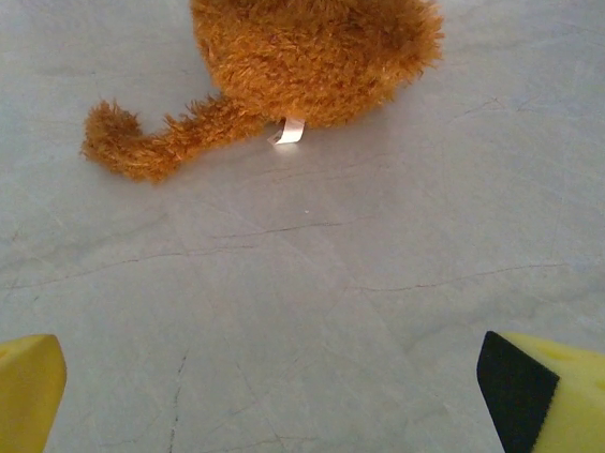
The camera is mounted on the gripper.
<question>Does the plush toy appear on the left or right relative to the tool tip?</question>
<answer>right</answer>
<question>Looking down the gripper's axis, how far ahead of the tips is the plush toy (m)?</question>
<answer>0.11</answer>
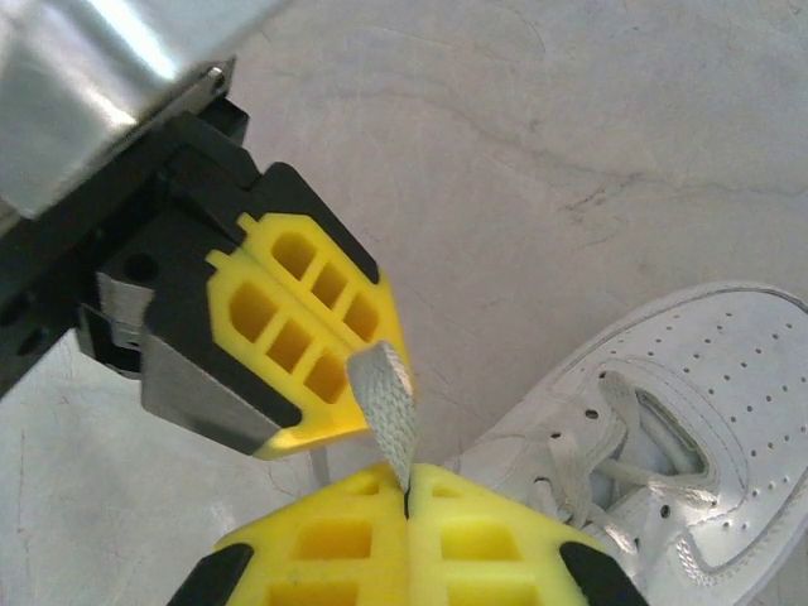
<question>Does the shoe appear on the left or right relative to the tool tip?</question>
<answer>right</answer>
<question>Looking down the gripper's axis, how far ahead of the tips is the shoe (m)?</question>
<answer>0.05</answer>
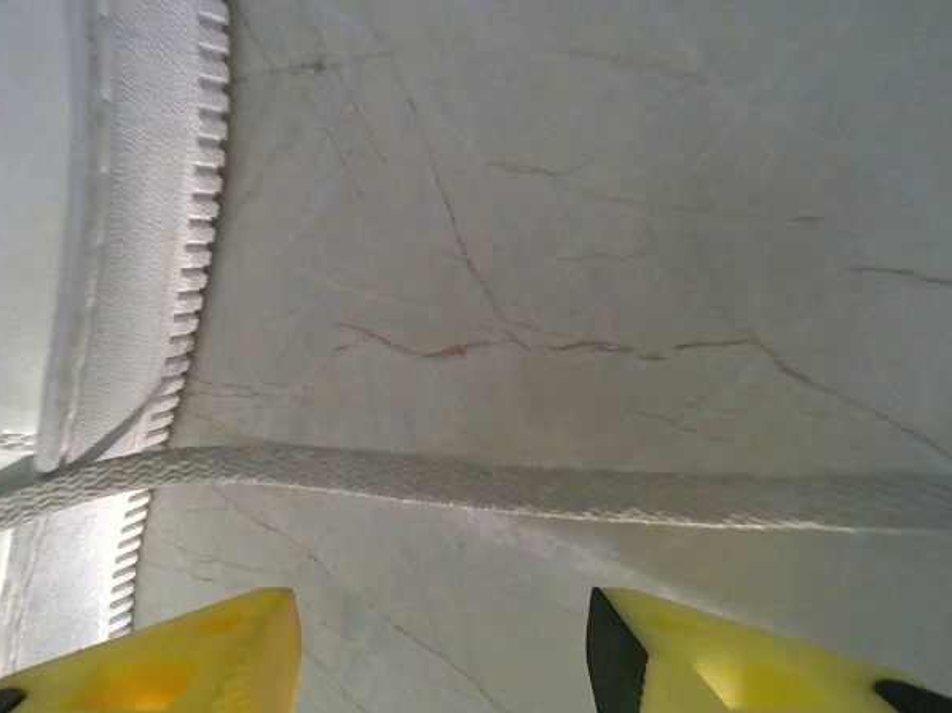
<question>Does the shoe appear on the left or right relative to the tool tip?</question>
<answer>left</answer>
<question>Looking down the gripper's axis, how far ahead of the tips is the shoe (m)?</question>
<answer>0.04</answer>
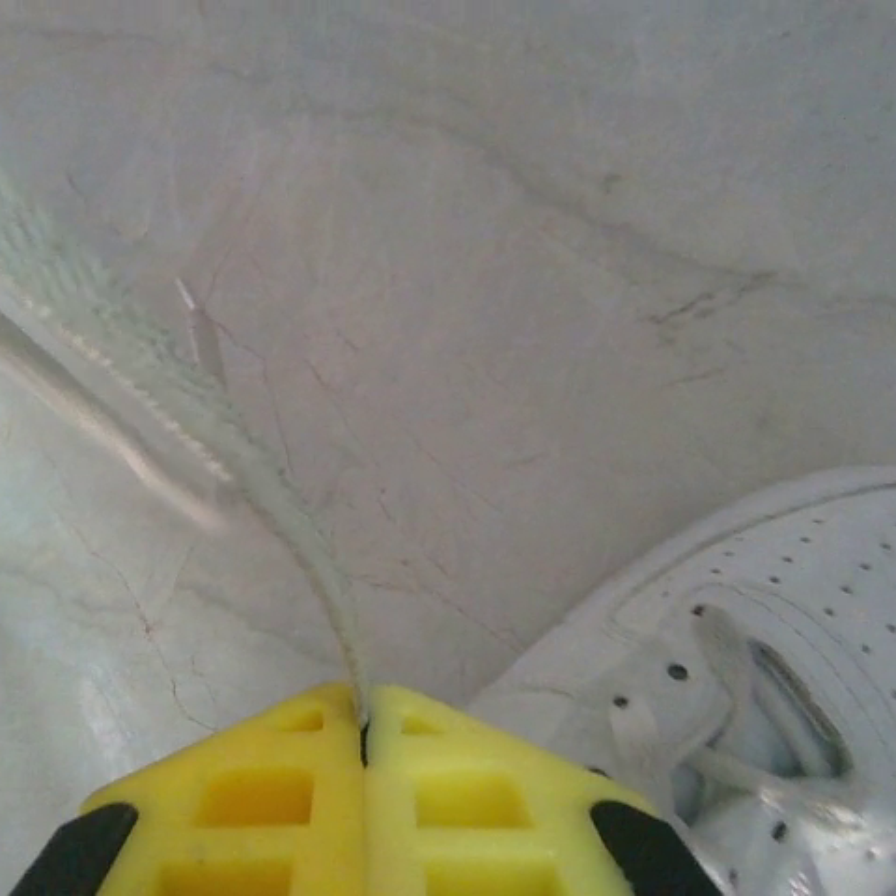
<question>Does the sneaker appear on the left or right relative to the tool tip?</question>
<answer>right</answer>
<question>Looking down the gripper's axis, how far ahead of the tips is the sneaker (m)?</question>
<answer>0.04</answer>
